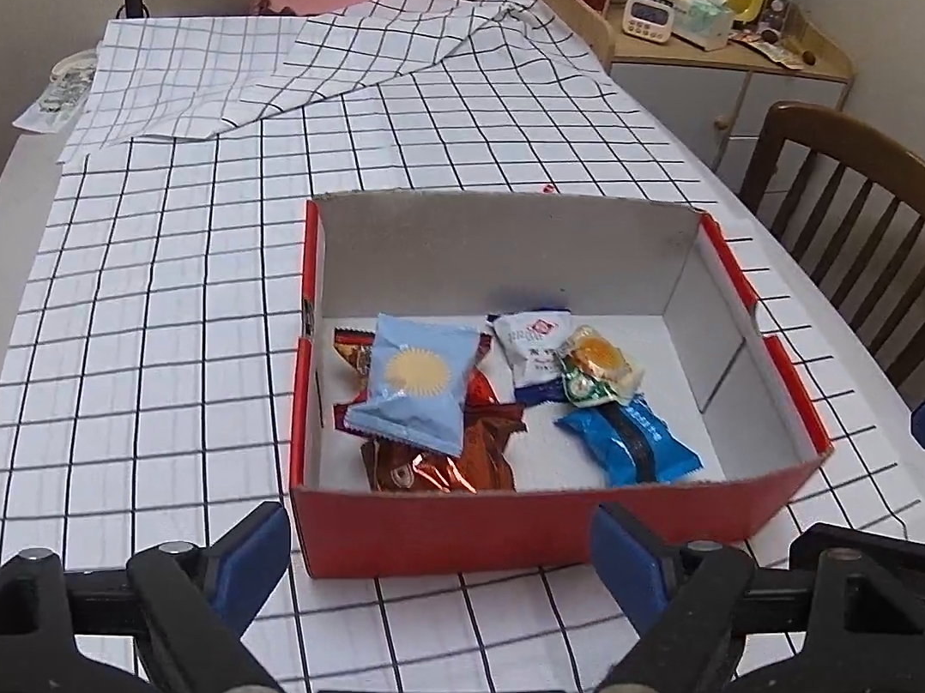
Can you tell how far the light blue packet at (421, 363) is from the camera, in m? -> It's roughly 0.357 m from the lens.
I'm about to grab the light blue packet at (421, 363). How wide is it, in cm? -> Close to 5.3 cm.
